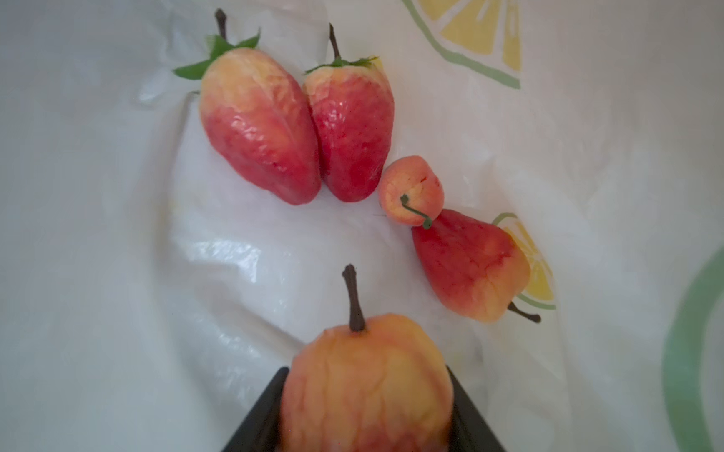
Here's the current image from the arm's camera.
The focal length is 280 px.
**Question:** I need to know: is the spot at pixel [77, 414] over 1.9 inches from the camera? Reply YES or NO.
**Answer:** YES

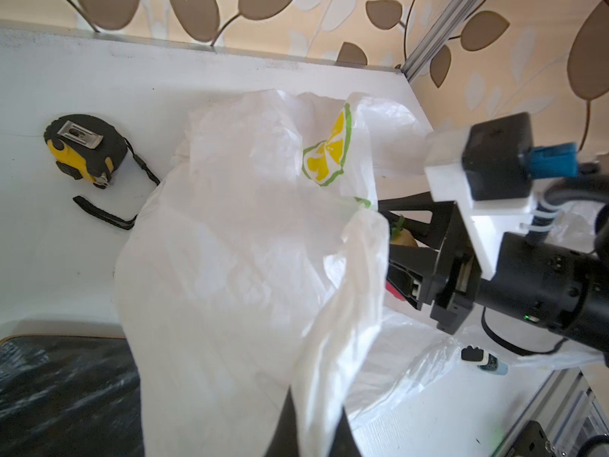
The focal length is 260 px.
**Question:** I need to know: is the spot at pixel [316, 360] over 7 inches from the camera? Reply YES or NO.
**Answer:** NO

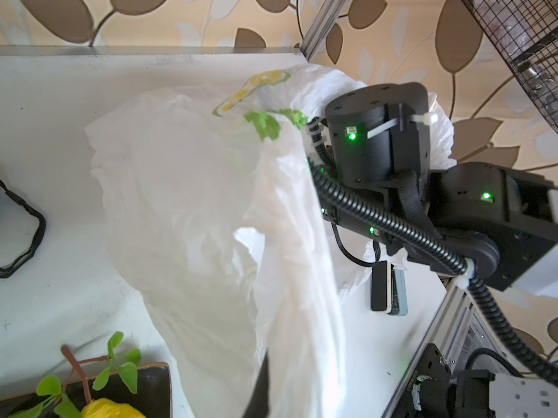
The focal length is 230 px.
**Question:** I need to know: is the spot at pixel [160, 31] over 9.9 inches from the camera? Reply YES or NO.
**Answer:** YES

